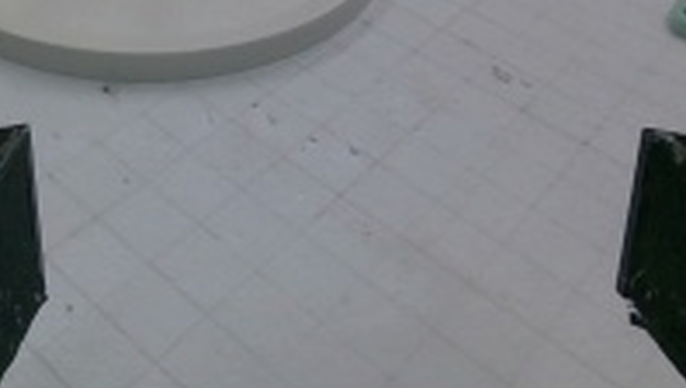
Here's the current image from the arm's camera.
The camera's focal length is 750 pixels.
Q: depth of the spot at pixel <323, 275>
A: roughly 21.8 cm
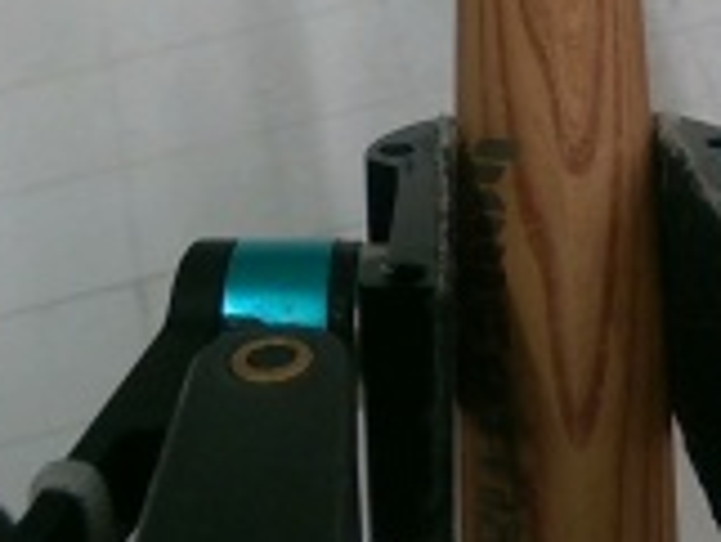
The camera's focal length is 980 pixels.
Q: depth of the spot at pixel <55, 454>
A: roughly 14.8 cm
